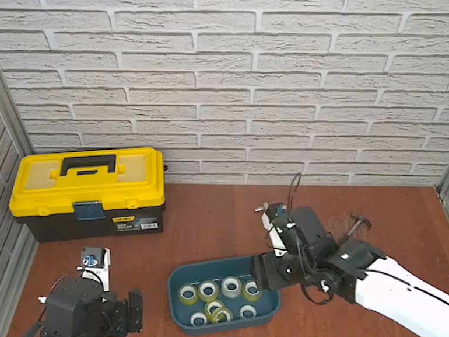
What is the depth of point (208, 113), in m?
1.09
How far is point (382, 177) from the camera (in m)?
1.26
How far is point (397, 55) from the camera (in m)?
0.96
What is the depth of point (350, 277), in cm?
56.0
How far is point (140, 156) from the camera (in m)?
1.06
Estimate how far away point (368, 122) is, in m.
1.11
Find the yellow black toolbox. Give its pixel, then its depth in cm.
(62, 194), 98.8 cm
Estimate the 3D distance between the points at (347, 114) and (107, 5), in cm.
62.5
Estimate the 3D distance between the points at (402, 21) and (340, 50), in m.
0.14
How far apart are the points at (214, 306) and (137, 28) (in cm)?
63.6
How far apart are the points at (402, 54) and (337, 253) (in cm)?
61.6
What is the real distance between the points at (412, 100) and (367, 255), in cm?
65.2
